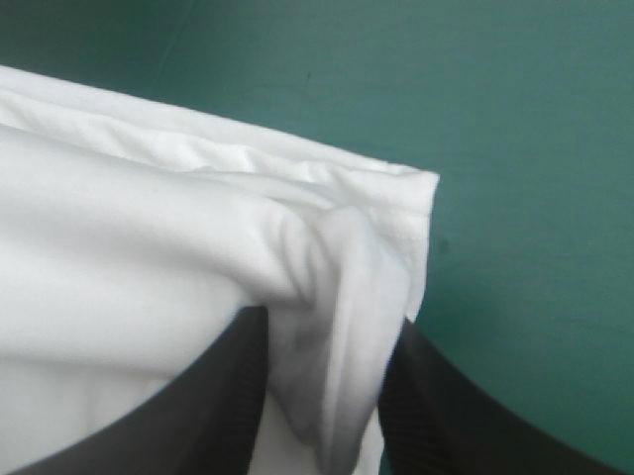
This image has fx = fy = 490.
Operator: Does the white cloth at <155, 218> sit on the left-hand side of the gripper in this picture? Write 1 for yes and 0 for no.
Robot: 1
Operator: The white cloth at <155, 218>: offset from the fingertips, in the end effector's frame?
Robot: left 1.6 inches, up 1.1 inches, forward 0.5 inches
